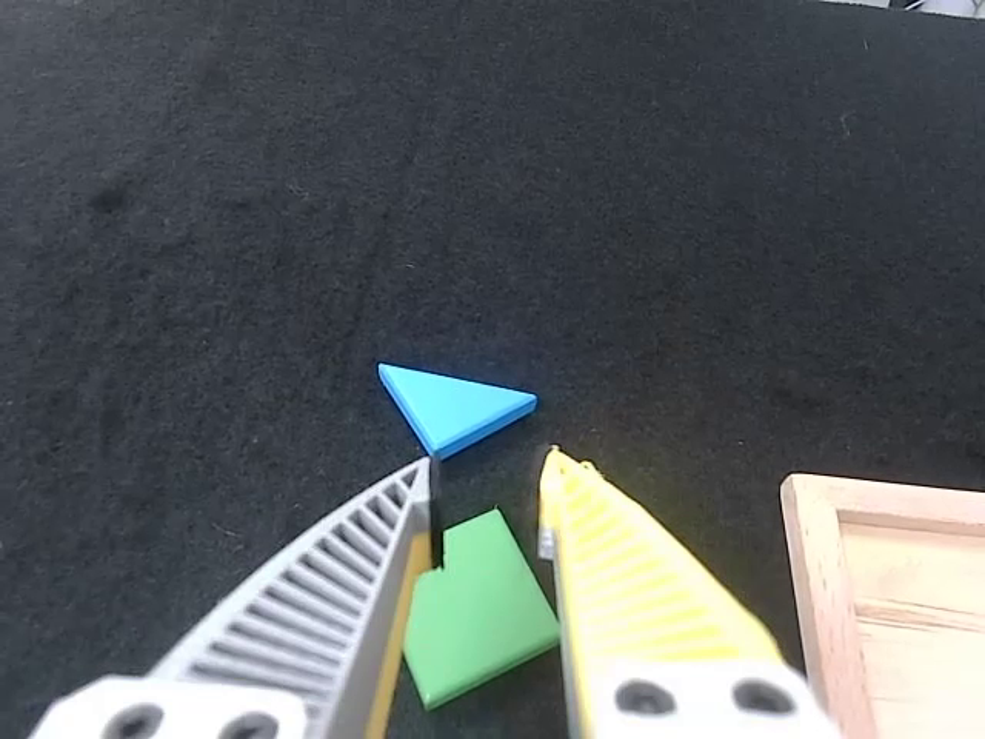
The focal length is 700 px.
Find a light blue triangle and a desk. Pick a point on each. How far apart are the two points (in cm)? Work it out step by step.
Light blue triangle: at (457, 407), depth ≈ 17.1 cm
Desk: at (233, 185), depth ≈ 22.6 cm
Offset across the image ≈ 10.0 cm
Depth offset = 22.6 − 17.1 = 5.5 cm
Total distance = √(offset across the image² + depth offset²) = √(10.0² + 5.5²) = 11.4 cm
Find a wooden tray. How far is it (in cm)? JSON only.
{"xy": [814, 585], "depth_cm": 14.9}
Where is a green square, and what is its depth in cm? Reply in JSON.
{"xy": [479, 618], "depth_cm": 14.2}
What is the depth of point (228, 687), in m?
0.075
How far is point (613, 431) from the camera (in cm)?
17.8
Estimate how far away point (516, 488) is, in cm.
16.8
